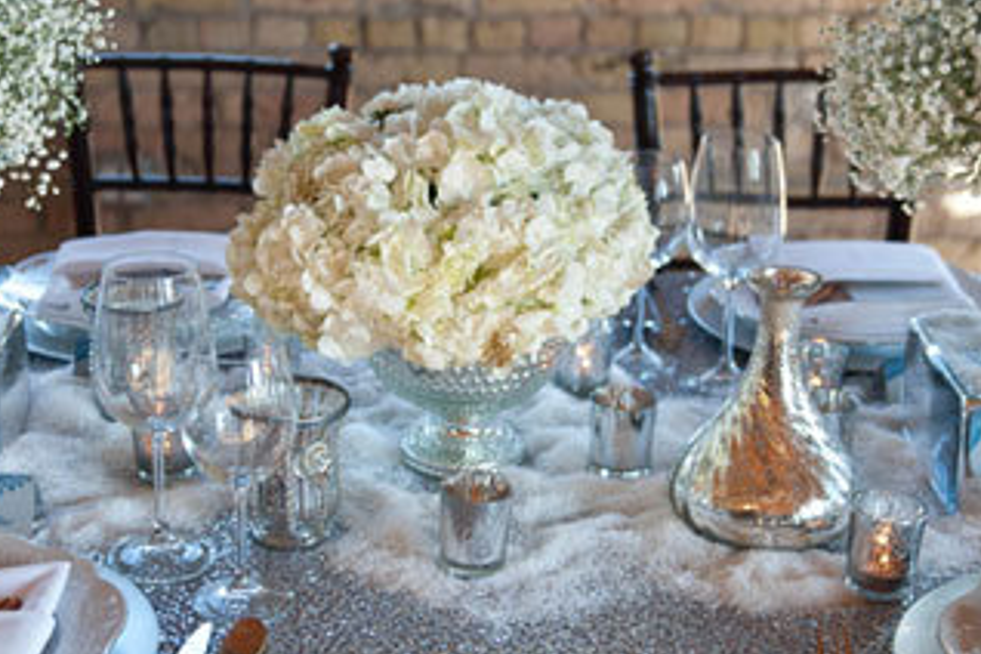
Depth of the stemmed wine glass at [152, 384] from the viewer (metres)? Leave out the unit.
1.87
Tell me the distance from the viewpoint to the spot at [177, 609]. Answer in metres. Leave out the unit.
1.83
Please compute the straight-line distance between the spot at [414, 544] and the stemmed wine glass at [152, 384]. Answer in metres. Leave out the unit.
0.22
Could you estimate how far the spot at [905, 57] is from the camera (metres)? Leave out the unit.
1.99
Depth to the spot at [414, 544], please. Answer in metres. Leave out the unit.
1.92
